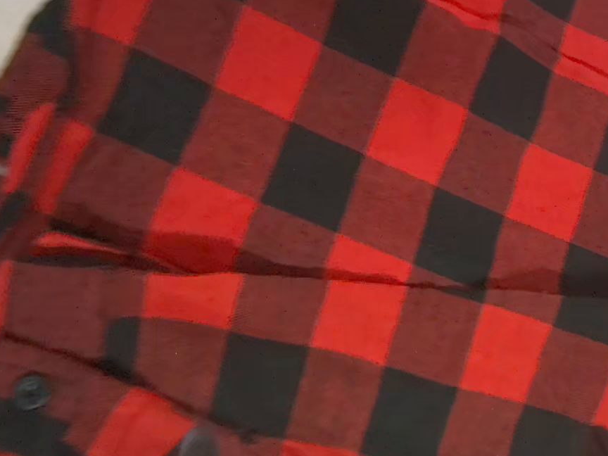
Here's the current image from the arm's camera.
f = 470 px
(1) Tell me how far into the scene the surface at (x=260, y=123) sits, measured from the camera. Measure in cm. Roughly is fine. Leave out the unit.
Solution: 23
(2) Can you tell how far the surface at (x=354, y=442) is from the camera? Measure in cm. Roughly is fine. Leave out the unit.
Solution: 23
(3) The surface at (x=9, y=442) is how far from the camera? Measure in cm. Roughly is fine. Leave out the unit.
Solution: 22
